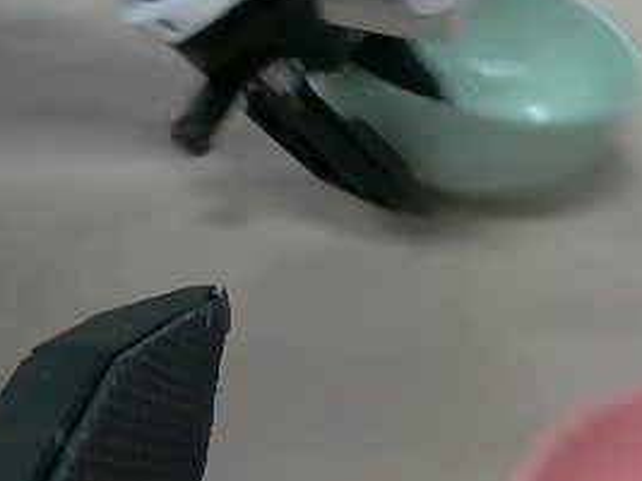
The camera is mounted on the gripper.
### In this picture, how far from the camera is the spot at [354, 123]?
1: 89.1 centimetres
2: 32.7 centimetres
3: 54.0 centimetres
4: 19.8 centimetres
2: 32.7 centimetres

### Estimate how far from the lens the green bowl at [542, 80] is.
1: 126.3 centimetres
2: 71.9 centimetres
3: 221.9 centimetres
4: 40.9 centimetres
4: 40.9 centimetres

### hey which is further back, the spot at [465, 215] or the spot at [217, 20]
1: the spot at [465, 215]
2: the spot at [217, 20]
1: the spot at [465, 215]

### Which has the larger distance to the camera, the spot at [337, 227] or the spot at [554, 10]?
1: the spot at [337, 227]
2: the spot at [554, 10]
2: the spot at [554, 10]

